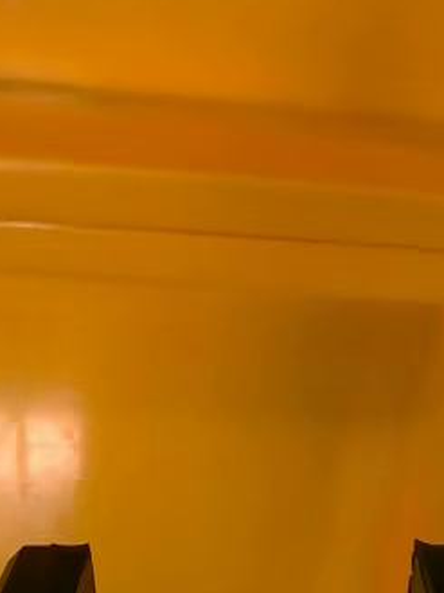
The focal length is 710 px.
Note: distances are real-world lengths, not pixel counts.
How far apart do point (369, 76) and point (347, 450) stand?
0.148 meters

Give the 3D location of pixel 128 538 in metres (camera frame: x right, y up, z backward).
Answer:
(-0.038, -0.098, -0.298)

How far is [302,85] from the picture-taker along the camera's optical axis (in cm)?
22.0

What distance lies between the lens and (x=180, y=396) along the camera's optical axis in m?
0.270

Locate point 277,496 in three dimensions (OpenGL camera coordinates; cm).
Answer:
(2.3, -8.1, -29.5)

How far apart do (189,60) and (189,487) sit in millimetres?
167

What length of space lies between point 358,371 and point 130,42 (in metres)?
0.146

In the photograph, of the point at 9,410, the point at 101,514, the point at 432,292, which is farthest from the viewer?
the point at 101,514

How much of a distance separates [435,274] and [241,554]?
0.177m

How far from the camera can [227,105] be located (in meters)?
0.221

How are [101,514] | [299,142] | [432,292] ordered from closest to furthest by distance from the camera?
[432,292]
[299,142]
[101,514]

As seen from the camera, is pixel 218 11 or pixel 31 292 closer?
pixel 218 11

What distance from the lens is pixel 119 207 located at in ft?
0.549

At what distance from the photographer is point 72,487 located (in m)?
0.285

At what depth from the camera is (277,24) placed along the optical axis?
21.1 cm

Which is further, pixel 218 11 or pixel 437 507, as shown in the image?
pixel 437 507

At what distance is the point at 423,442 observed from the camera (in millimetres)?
279

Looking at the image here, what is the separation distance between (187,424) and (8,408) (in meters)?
0.066

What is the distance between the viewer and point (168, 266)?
0.575 feet

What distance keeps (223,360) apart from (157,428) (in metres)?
0.038

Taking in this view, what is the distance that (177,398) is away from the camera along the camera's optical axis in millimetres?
270

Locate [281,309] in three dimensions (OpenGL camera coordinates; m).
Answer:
(0.022, -0.005, -0.257)

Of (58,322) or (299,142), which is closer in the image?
(299,142)
